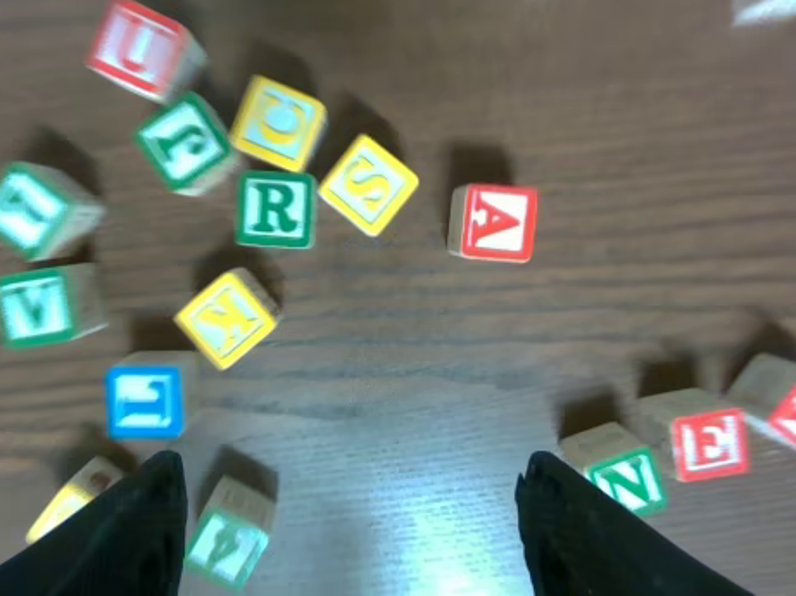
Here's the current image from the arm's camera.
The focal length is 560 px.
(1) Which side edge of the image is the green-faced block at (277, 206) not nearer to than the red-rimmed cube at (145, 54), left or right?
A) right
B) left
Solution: B) left
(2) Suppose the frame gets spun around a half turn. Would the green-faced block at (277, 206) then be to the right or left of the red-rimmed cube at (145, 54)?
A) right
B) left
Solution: B) left
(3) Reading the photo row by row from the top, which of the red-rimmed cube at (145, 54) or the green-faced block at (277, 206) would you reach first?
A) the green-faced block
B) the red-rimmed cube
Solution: B) the red-rimmed cube
